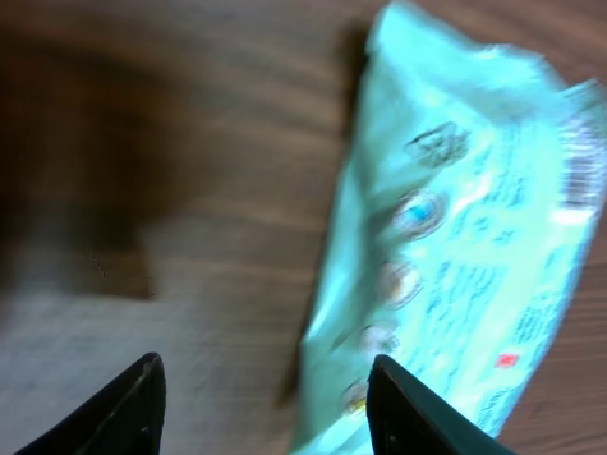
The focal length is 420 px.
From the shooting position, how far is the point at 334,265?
0.125 metres

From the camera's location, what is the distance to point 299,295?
127 mm

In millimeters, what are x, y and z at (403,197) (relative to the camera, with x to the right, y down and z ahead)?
(26, -8, 112)

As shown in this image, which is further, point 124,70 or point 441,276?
point 441,276

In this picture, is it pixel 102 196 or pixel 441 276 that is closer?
pixel 102 196

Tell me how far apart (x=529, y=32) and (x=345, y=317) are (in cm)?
9.9

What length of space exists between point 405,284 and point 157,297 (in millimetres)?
68

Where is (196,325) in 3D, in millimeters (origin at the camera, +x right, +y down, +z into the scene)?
(-31, 28, 117)

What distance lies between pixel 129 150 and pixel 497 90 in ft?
0.338

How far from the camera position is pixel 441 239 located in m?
0.117

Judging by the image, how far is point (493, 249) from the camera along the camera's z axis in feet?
0.427

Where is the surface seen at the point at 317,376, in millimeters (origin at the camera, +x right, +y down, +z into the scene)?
(4, 47, 131)

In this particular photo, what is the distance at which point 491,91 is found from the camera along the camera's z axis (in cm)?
12.2

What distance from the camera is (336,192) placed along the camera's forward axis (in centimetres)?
12.0

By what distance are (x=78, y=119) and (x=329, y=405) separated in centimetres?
10.6

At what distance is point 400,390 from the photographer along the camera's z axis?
7.6 cm

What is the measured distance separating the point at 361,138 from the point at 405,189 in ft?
0.060

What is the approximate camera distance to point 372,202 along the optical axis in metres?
0.117

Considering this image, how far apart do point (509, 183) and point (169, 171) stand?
3.74 inches

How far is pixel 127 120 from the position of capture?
0.093 meters

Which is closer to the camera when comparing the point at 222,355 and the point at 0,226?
the point at 0,226
